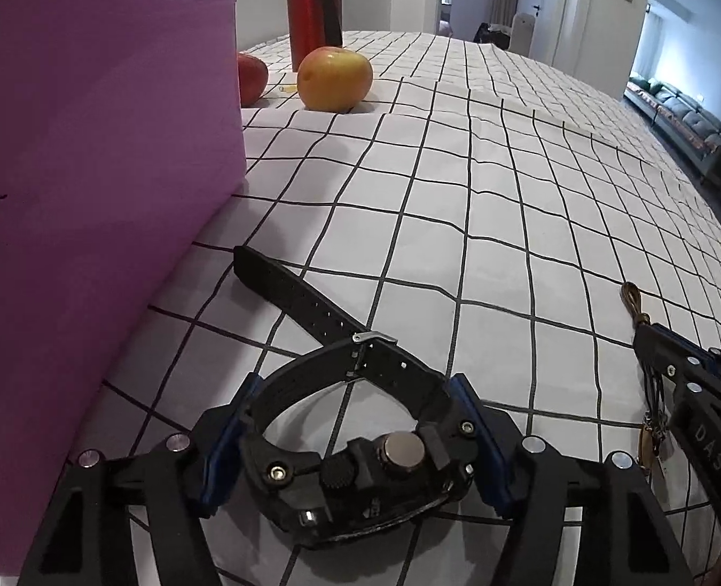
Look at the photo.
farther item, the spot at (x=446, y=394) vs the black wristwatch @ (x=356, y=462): spot at (x=446, y=394)
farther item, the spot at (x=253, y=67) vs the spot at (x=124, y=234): spot at (x=253, y=67)
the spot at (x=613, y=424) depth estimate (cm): 10.9
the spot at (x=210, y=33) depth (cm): 10.4
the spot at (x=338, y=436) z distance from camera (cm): 11.2
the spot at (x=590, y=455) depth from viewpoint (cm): 10.2
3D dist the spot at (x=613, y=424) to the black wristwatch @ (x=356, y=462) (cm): 12.9
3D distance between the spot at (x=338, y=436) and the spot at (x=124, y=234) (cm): 11.9
